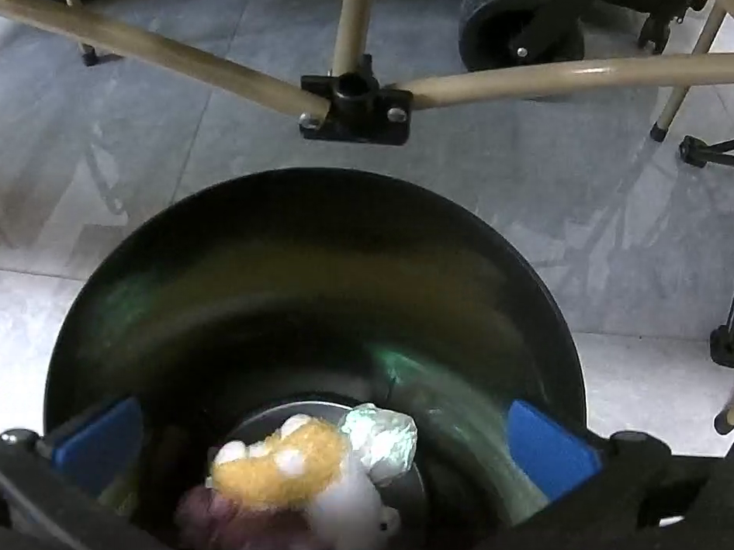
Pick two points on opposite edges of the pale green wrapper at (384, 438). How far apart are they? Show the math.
True size: about 6.4 cm
Endpoints: (364, 403), (406, 475)
Size in the image = sqrt((406 - 364)^2 + (475 - 403)^2) = 83 px
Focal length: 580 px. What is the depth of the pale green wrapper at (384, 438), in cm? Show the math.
Distance from the camera = focal length * true size / size in the image = 580 * 6.4 / 83 = 44.7 cm
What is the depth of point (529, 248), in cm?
59.1
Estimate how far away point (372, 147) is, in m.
0.663
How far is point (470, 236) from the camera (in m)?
0.262
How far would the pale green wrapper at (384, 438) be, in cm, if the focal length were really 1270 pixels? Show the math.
Distance from the camera = focal length * true size / size in the image = 1270 * 6.4 / 83 = 97.9 cm
